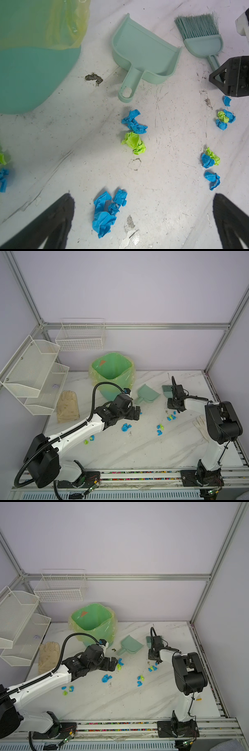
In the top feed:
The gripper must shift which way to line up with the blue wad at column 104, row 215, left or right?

Left.

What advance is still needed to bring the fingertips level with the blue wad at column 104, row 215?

6.5 cm.

